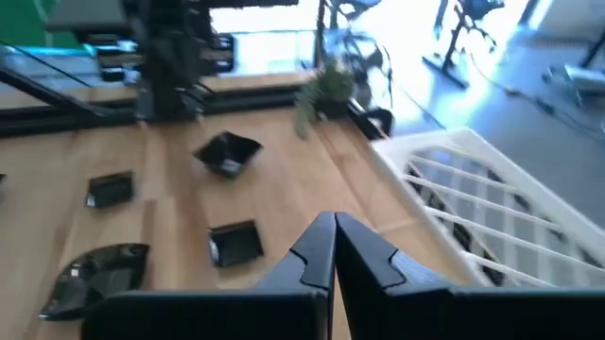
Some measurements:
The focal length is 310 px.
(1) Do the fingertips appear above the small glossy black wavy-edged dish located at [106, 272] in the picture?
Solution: Yes.
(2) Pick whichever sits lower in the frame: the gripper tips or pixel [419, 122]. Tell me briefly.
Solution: The gripper tips are lower in the frame.
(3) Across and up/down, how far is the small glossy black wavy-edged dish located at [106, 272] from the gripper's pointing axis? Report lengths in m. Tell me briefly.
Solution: Shift 0.245 m left and 0.180 m down.
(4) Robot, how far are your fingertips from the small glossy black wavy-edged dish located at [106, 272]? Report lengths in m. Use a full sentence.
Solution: The Euclidean distance from the gripper fingertips to the small glossy black wavy-edged dish located at [106, 272] is 0.359 m.
